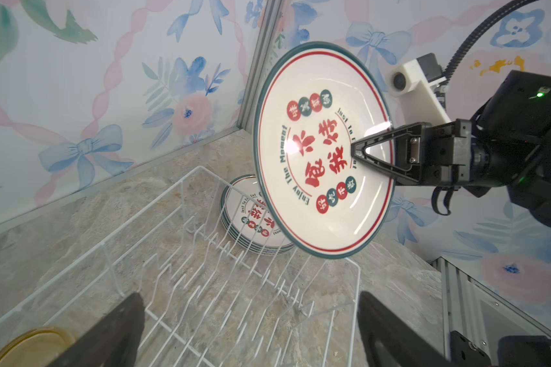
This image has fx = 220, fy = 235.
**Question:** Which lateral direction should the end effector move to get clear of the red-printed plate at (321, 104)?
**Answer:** left

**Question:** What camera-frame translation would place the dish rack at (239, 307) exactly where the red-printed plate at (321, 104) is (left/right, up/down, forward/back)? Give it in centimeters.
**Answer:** 9.5 to the right, 28.2 up, 13.8 back

